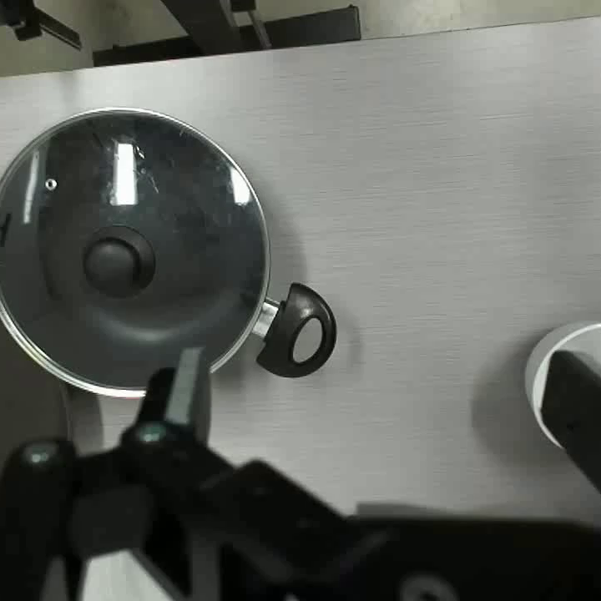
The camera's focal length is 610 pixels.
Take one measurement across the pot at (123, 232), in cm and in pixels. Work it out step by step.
Actual size: about 24.8 cm
Edge pixels: (13, 336), (241, 171)
Size in pixels = sqrt((241 - 13)^2 + (336 - 171)^2) = 281 px
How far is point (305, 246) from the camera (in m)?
0.62
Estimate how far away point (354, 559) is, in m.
0.08
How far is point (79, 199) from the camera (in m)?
0.49
